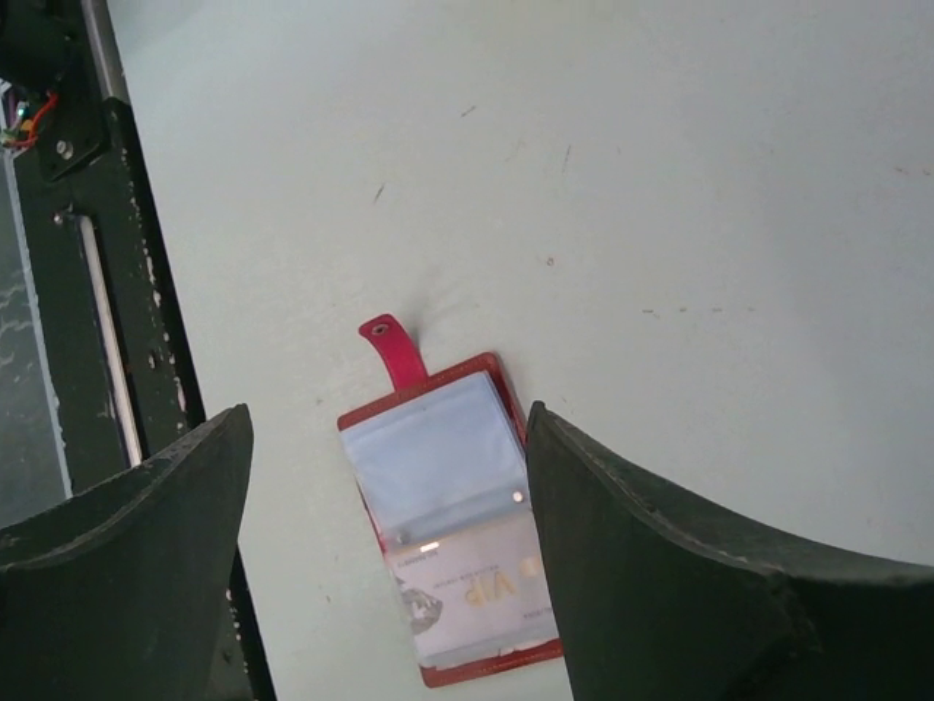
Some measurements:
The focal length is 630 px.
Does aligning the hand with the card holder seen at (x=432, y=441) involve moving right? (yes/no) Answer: Yes.
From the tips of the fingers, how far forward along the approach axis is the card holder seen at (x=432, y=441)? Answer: 9.6 cm more.
